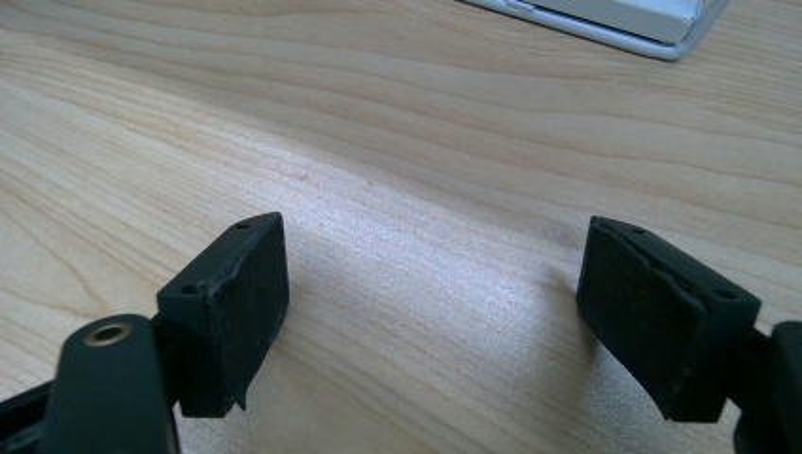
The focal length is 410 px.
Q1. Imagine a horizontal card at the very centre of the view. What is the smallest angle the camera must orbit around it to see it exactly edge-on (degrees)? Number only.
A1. 62

